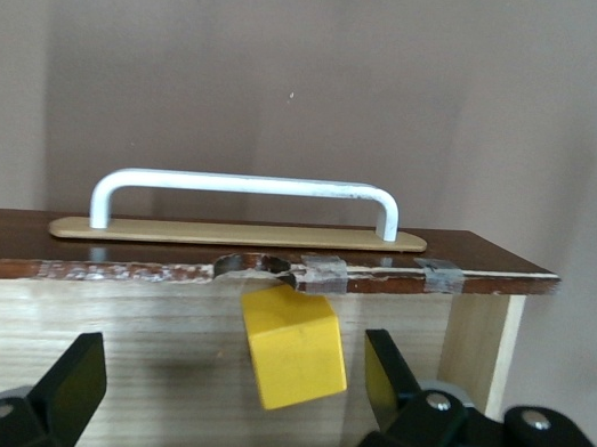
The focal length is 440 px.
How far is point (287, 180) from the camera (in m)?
0.236
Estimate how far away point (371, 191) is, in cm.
24.0
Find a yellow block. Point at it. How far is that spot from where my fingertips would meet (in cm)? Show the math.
Where the fingertips would meet: at (235, 338), depth ≈ 16.4 cm
Yellow block: at (292, 328), depth ≈ 22.7 cm
Ahead = object depth - fingertip depth = 22.7 - 16.4 = 6.3 cm
Right of the fingertips ≈ 2.5 cm
Down from the fingertips ≈ 1.8 cm
Distance = √(ahead² + right² + down²) = √(6.3² + 2.5² + 1.8²) = 7.0 cm
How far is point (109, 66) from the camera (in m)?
0.342
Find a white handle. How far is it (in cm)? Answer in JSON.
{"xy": [130, 176], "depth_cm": 22.1}
